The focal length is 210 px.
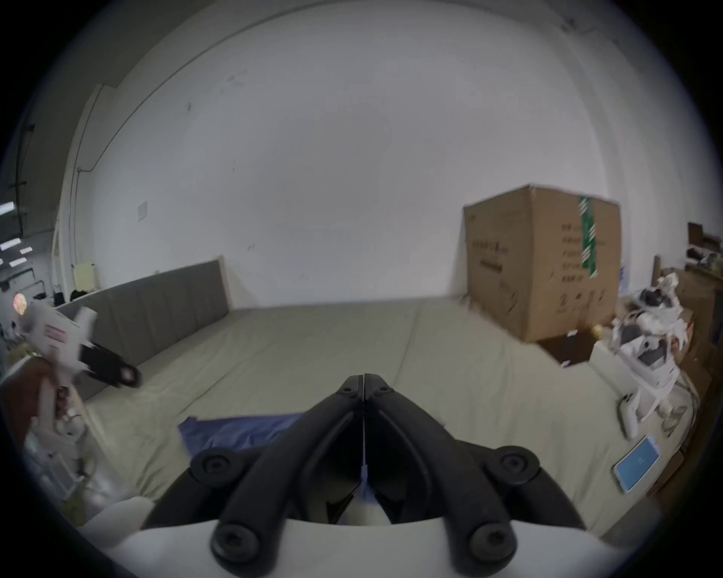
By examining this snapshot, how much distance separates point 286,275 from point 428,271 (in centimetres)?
82.3

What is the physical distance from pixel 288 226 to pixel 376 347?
87.4 centimetres

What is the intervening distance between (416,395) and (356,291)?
0.82 m

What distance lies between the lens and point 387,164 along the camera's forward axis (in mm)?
1020

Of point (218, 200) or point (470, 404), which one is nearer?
point (470, 404)

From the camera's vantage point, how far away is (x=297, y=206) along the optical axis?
112.4 centimetres

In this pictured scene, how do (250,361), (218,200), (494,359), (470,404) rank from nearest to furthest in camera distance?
(470,404), (494,359), (250,361), (218,200)

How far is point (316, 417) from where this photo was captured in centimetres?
7.2

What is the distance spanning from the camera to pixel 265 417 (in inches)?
15.09

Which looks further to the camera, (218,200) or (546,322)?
(218,200)

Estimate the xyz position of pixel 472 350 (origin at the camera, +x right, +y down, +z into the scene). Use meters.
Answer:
(0.333, 0.182, 0.570)

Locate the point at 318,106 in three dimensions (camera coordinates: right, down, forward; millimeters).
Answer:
(-256, -1100, 960)

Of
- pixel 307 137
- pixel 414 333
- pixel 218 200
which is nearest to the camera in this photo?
pixel 414 333

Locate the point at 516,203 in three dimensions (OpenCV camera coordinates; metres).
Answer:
(0.493, -0.275, 0.530)

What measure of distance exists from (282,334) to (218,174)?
3.917 ft

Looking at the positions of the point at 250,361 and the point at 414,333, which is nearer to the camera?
the point at 250,361

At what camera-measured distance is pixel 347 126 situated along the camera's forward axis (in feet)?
3.23

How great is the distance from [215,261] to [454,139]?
1.63 meters

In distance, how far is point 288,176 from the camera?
1.09 metres

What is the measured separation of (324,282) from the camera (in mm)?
1214

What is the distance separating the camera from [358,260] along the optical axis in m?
1.17

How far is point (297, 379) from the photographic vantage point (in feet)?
1.73

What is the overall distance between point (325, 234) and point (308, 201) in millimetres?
213
